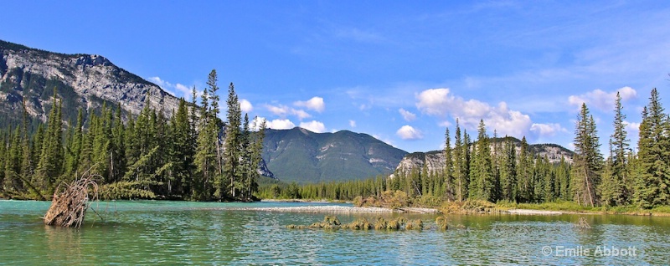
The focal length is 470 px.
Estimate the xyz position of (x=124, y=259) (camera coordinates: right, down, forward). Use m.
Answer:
(-8.29, 4.99, 18.55)

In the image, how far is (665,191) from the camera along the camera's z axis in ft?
232

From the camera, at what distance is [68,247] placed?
69.3 ft

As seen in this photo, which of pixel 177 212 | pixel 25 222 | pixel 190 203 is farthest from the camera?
pixel 190 203

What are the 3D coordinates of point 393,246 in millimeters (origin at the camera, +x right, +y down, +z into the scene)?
(3152, 6145, 25531)

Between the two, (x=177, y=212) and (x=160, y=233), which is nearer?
(x=160, y=233)

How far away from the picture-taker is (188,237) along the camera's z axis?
27.2 meters

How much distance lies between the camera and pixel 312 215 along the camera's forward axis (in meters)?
54.6

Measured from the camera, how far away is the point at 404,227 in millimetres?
39188

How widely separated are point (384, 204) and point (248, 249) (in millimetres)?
53712

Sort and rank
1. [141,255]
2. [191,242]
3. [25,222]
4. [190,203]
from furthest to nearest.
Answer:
[190,203] → [25,222] → [191,242] → [141,255]

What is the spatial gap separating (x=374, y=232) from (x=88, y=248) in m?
18.5

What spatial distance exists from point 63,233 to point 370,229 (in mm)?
20344

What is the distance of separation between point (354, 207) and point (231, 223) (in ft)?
126

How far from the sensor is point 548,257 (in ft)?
74.3

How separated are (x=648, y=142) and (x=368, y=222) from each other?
61.4 metres

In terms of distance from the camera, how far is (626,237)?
33.1 m

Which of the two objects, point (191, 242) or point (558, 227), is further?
point (558, 227)

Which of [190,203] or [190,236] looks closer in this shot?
[190,236]

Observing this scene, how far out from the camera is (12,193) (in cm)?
7050

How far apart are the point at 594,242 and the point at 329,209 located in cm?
4332

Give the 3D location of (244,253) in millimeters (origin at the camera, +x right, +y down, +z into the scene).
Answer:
(-4129, 5499, 21422)

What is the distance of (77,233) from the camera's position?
26219 millimetres
